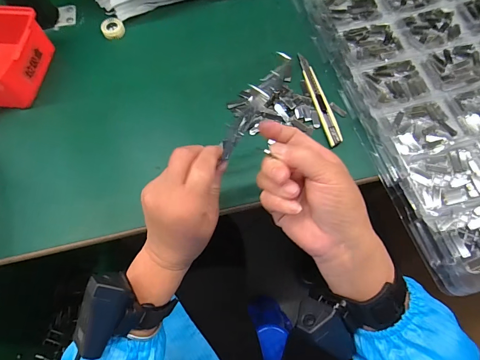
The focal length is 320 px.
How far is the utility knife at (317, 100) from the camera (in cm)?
43.9
